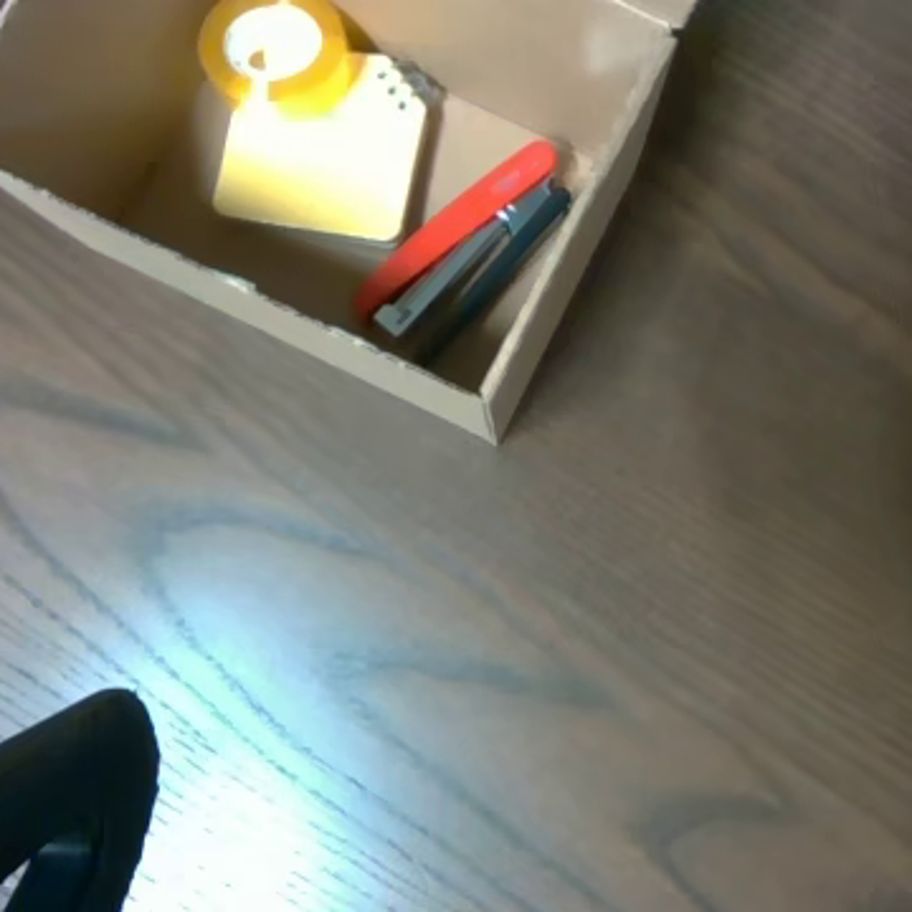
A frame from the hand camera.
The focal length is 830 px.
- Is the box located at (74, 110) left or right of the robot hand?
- My answer: left.
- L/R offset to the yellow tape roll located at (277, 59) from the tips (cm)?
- 11.0 cm to the left.
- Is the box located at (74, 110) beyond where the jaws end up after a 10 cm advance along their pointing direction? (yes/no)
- yes
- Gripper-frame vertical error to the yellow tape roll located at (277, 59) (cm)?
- Go 7.9 cm up.
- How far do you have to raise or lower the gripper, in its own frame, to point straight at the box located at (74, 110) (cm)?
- The gripper should go 6.2 cm up.
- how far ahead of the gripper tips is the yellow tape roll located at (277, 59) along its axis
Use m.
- Something like 0.296 m.
